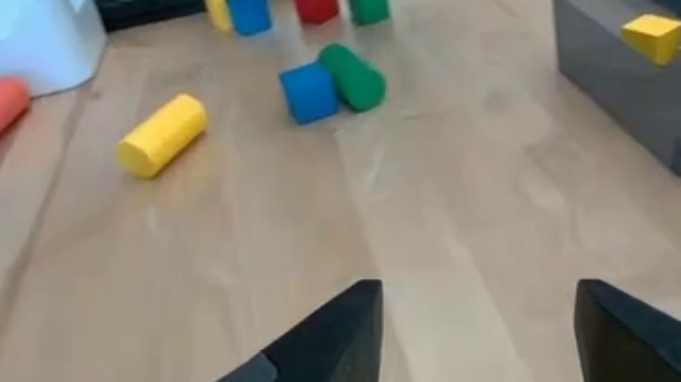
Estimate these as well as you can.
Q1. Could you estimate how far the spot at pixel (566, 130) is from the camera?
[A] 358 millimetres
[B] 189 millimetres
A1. [A] 358 millimetres

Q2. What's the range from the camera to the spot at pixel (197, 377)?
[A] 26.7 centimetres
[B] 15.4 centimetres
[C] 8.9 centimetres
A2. [A] 26.7 centimetres

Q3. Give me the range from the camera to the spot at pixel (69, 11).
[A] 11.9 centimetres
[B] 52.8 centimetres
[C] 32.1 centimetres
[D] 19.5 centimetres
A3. [B] 52.8 centimetres

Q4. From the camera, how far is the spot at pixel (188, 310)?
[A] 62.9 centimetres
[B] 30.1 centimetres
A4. [B] 30.1 centimetres

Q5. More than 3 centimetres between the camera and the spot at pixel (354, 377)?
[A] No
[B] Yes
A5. [B] Yes

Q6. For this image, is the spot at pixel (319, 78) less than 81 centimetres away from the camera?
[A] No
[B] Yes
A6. [B] Yes

